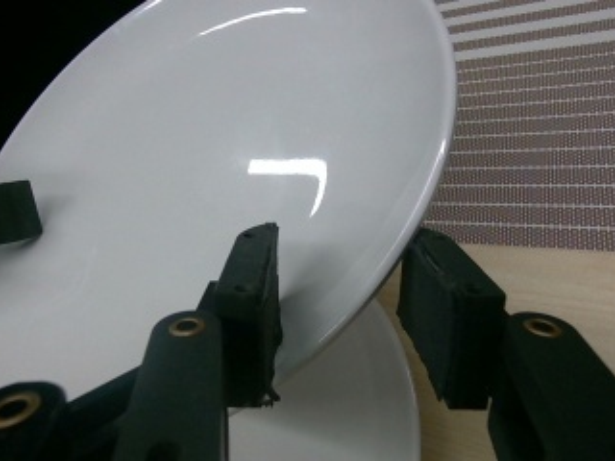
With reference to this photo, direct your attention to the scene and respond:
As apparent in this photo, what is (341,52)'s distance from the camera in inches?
5.79

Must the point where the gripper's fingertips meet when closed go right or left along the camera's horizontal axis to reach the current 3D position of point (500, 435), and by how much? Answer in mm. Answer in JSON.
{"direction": "right", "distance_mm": 24}

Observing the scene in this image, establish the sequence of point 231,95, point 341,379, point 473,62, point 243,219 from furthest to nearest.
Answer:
point 473,62, point 341,379, point 231,95, point 243,219

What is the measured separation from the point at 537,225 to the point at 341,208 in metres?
0.138

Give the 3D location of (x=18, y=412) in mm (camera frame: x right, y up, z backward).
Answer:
(-39, -24, -55)

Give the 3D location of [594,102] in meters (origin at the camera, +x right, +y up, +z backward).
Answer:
(0.162, 0.072, -0.235)

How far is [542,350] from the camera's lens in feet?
0.205

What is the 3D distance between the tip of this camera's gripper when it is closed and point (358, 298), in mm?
26

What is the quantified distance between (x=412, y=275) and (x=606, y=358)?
13.2cm

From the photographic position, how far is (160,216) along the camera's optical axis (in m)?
0.165

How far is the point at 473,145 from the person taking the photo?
9.81 inches

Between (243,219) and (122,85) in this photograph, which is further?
(122,85)

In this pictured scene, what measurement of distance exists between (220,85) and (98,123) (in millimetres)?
61

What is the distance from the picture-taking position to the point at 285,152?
150mm

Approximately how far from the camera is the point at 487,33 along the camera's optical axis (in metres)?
0.301

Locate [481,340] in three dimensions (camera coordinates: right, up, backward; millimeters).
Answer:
(30, -19, -71)

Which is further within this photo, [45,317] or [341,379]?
[341,379]

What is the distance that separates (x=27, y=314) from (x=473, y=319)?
15.1 centimetres

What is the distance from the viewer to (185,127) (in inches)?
6.96

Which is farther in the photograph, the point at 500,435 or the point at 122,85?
the point at 122,85

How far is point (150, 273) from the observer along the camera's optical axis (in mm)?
151

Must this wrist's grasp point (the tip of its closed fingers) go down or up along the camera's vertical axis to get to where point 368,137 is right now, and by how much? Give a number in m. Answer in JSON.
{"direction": "up", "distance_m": 0.033}

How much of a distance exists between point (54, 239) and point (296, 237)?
114mm

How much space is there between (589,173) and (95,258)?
23.6cm

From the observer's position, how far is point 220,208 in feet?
0.509

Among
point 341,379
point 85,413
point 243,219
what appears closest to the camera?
point 85,413

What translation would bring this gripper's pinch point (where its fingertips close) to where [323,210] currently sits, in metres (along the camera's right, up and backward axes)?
(-0.003, 0.012, -0.010)
